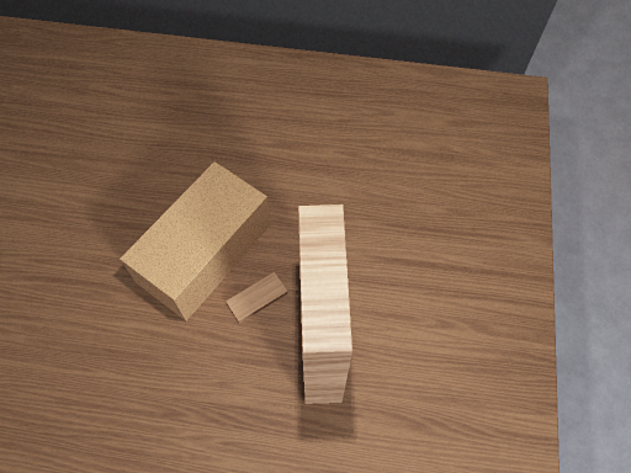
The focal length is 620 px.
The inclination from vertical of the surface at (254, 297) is 90°.
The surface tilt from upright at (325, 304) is 90°.
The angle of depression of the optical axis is 64°.
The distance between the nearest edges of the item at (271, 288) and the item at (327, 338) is 0.7 inches.
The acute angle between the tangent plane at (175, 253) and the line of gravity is 90°.
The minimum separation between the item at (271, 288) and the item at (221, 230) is 1.0 inches.
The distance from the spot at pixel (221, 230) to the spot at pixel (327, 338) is 10.2 inches.
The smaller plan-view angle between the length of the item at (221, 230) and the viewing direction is 36°.
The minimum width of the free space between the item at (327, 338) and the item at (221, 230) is 3.5 inches.
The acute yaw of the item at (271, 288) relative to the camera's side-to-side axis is 34°.
